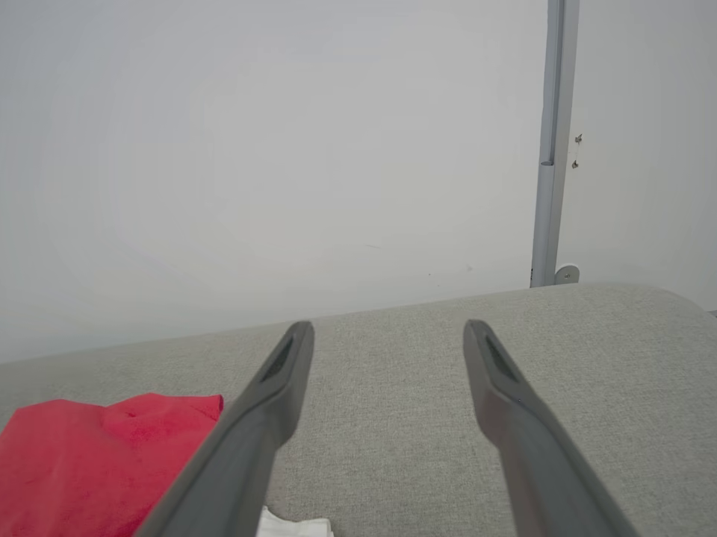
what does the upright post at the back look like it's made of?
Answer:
it looks like it's made of metal.
Please tell me the depth of the pale wall seen at column 202, row 149 as seen from the camera.
Answer:
495 millimeters
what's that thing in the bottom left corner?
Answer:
a red piece of cloth
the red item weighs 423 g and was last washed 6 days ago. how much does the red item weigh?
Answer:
it weighs 423 g.
What's the camera's distance to the thin metal post seen at column 548, row 149?
Answer:
540 millimeters
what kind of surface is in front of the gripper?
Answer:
it's a flat grey surface with a fine speckled or woven look and a rounded corner.
